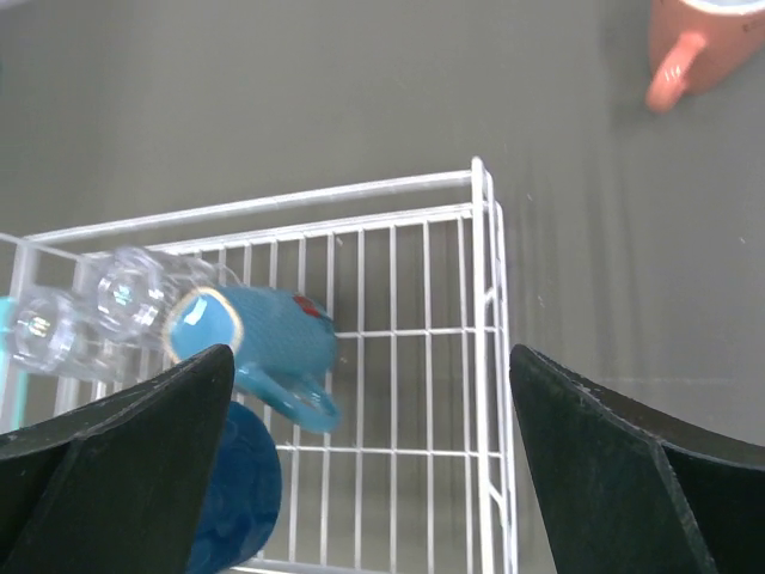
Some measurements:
[request] Would denying that the light blue mug at x=277, y=331 is to the left of the salmon-pink mug at x=699, y=38 be a mistake?
[reply] yes
[request] If some code reports x(the light blue mug at x=277, y=331) < x(the salmon-pink mug at x=699, y=38) for this photo, which way across the image, right or left, does its x-axis run?
[reply] right
